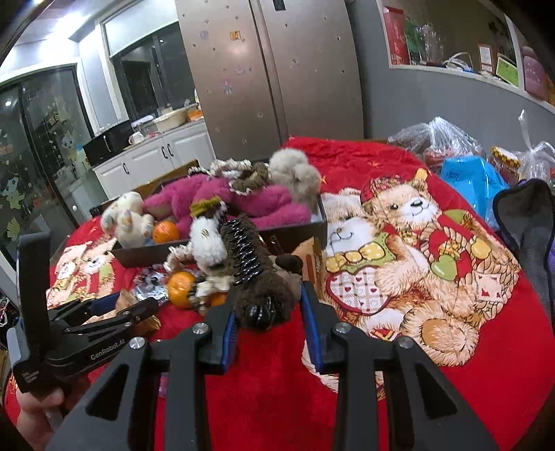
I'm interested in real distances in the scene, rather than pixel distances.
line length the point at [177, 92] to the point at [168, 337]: 2135 mm
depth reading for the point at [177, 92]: 1564 mm
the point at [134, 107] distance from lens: 1599 mm
